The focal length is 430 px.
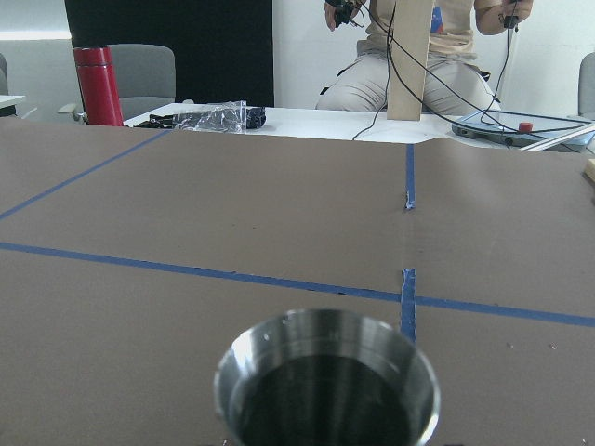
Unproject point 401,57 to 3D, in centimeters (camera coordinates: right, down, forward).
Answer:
(27.6, -45.1, 115.7)

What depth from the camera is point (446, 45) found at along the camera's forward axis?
152.7 centimetres

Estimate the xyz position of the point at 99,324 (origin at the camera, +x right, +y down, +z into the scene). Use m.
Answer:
(-0.132, 0.066, 0.289)

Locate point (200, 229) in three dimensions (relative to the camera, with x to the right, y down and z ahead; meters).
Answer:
(-0.093, 0.004, 0.411)

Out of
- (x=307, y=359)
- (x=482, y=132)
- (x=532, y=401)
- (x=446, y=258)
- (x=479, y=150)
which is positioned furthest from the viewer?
(x=482, y=132)

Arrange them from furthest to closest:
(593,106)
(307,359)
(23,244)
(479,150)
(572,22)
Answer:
(572,22), (593,106), (479,150), (23,244), (307,359)

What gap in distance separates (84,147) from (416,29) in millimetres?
880

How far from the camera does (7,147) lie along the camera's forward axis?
659 millimetres

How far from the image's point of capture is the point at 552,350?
26.3 centimetres

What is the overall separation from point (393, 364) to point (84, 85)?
0.879 metres

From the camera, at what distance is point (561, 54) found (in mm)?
2211

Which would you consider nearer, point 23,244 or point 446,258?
point 446,258

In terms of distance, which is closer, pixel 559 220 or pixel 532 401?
pixel 532 401

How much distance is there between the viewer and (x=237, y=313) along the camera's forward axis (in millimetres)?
299

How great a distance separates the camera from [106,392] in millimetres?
237

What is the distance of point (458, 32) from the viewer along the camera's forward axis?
60.30 inches

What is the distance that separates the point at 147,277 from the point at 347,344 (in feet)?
0.872

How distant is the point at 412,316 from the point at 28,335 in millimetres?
253

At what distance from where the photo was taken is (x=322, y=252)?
1.219 ft

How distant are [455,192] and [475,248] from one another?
0.414 ft

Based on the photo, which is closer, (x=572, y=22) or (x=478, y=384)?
(x=478, y=384)

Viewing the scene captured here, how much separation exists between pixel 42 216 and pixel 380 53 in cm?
138.1

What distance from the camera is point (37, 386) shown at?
0.241 m
